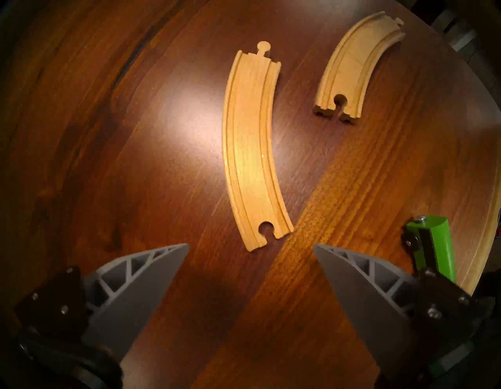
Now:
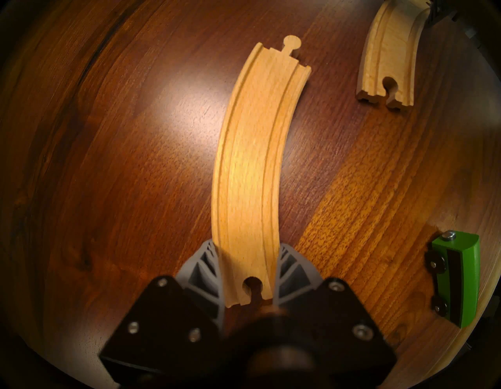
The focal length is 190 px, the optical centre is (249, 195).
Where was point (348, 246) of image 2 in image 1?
[336, 227]
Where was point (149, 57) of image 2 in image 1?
[177, 73]
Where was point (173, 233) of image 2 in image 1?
[197, 216]
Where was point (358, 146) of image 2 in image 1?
[342, 149]
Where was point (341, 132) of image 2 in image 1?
[329, 138]
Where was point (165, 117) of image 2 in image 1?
[192, 124]
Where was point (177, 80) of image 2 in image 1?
[201, 94]
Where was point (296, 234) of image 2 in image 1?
[294, 217]
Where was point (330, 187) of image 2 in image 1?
[321, 180]
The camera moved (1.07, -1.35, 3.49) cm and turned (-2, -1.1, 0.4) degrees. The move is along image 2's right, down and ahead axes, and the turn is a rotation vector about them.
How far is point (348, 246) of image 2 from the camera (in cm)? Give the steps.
In image 1: (336, 227)
Lens distortion: small
With the camera's turn undone = (336, 227) rotated by (2, 1.1, -0.4) degrees = (340, 220)
Shift in y = 220 − 246 = -26 px
Pixels from centre = 220 − 195 = 25 px
Depth = (focal length × move down − pixels from centre × move ahead) ÷ shift = (190 × (-1.35) − 25 × 3.49) ÷ (-26) = (-256.5 − 87.25) ÷ (-26) = -343.75 ÷ (-26) = 13.2 cm
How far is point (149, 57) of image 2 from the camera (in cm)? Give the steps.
In image 1: (177, 73)
Lens distortion: too large to triangulate
Depth by eye ≈ 12.6 cm
